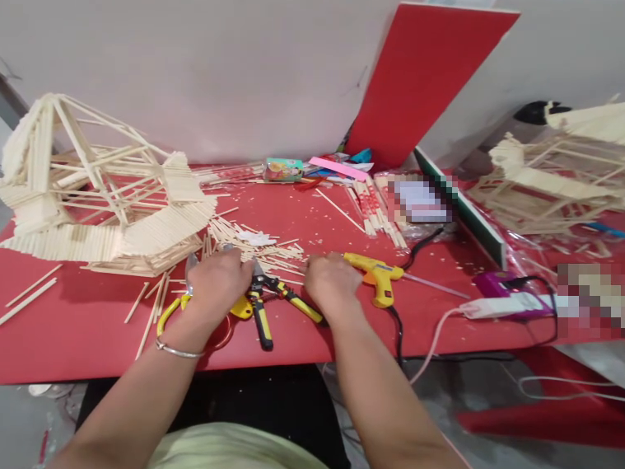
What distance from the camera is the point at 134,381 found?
0.215 metres

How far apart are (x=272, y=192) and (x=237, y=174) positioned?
0.106 metres

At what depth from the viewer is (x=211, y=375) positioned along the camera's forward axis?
1.321ft

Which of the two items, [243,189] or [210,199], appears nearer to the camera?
[210,199]

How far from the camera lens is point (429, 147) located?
0.813 metres

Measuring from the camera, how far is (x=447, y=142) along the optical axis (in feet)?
2.604

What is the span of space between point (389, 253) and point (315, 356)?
29.6 cm

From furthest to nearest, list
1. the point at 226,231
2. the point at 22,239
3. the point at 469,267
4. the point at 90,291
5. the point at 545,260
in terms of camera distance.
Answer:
the point at 545,260 > the point at 469,267 > the point at 226,231 > the point at 90,291 > the point at 22,239

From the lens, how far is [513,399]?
112.6 centimetres

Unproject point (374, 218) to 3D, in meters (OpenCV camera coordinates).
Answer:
(0.121, -0.043, 0.615)

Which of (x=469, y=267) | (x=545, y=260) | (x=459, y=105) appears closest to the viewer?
(x=469, y=267)

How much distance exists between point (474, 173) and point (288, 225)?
56.3 centimetres

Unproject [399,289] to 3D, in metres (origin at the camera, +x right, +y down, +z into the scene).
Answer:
(0.140, 0.128, 0.496)

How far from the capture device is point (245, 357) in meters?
0.343

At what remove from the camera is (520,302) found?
1.621ft

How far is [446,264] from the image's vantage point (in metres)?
0.574

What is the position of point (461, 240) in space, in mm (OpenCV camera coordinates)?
(281, 21, 620)

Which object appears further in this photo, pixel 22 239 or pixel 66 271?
pixel 66 271

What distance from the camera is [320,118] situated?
63.1 cm

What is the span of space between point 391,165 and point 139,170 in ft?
1.954

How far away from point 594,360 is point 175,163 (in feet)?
3.323

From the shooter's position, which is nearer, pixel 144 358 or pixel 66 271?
pixel 144 358

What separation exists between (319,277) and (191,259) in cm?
22.1
